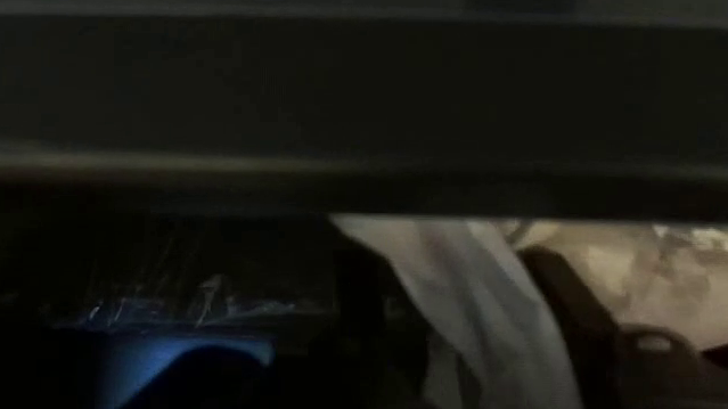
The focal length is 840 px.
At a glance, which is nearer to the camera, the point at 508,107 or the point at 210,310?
the point at 508,107

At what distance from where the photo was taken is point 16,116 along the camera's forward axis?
83 mm

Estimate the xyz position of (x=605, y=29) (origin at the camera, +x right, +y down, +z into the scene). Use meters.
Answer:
(0.024, -0.018, 0.086)

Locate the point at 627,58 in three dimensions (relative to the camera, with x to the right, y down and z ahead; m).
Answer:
(0.026, -0.015, 0.086)

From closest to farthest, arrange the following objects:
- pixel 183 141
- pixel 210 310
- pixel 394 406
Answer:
pixel 183 141, pixel 394 406, pixel 210 310

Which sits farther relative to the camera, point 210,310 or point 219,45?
point 210,310

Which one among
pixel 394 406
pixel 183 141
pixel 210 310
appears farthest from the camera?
pixel 210 310

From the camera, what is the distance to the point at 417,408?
104 millimetres

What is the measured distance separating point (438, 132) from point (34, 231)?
1.056 ft

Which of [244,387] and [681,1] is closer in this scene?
[681,1]

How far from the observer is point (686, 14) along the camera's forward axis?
87 mm

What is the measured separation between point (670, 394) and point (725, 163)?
0.139 feet

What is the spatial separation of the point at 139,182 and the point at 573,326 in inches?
3.34

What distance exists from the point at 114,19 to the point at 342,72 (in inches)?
0.95

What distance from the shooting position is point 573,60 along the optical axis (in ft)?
0.28

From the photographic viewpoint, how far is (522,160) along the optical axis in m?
0.08

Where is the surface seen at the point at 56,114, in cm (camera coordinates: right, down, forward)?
(-3.1, -0.9, 8.3)

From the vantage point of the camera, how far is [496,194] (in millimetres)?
88

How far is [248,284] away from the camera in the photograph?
1.537ft

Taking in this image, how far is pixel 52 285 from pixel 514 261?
30.7 centimetres

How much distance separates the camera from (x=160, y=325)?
477mm

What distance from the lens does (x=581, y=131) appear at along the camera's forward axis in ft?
0.28
